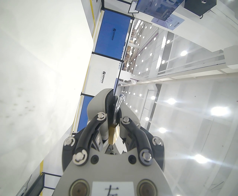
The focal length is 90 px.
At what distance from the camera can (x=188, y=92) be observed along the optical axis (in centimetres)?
671.4

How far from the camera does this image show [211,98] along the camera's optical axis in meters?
5.21

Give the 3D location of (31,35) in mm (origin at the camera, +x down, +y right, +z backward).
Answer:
(-112, -151, -144)

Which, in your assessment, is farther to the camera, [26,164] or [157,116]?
[157,116]

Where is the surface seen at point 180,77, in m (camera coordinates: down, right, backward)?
(-1.698, 5.307, -7.102)

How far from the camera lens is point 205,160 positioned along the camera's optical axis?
466.6cm

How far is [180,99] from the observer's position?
7.22 meters

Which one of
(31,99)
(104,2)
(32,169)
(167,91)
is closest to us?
(31,99)

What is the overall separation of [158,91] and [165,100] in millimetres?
1338

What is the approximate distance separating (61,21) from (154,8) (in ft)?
8.36

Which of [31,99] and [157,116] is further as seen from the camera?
[157,116]

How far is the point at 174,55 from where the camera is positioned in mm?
7937

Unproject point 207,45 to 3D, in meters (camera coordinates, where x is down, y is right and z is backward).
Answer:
(-1.893, 3.270, -2.853)

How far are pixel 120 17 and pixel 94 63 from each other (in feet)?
5.40

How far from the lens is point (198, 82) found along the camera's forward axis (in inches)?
241.11

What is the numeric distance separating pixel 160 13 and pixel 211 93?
6.30 m

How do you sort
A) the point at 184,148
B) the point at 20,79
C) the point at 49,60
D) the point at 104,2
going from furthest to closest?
the point at 184,148, the point at 104,2, the point at 49,60, the point at 20,79

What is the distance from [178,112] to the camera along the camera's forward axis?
707.5 centimetres

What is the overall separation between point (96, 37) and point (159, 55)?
8622 millimetres

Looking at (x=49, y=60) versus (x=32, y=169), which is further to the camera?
(x=32, y=169)

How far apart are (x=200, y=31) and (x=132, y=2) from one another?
91.25 inches

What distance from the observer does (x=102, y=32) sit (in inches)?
108.04

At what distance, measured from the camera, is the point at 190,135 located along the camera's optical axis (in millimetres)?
5811
